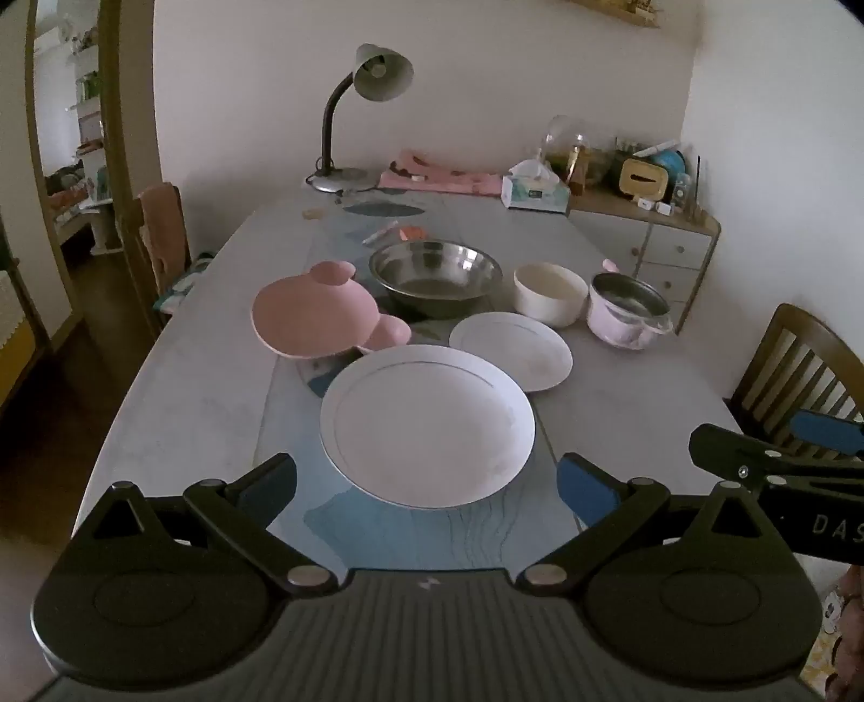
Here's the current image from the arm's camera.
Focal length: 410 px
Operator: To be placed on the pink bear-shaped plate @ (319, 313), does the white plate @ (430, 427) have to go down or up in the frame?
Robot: up
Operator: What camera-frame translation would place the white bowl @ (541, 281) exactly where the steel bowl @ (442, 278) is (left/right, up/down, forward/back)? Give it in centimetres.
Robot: left 15.2 cm; up 0.7 cm; forward 3.1 cm
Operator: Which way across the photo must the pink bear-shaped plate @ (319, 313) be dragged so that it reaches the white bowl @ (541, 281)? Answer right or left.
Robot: right
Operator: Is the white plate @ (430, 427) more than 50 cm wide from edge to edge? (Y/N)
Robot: N
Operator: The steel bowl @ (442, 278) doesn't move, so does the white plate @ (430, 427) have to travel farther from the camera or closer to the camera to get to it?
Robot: farther
